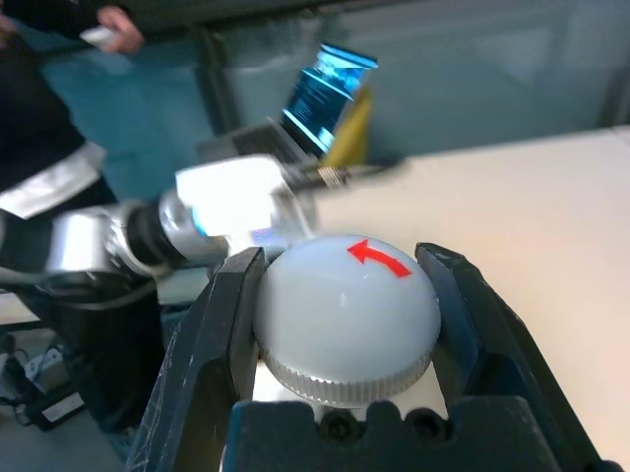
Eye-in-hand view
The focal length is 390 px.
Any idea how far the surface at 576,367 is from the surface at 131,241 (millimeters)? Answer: I'd say 408 millimeters.
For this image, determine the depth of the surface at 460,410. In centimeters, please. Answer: Around 6.2 centimeters.
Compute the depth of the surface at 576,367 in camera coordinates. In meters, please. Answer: I'd estimate 0.340 meters.
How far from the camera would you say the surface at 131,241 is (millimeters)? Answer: The camera is 331 millimeters from the surface at 131,241.
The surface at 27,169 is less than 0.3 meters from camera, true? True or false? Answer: False
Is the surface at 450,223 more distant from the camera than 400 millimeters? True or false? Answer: True
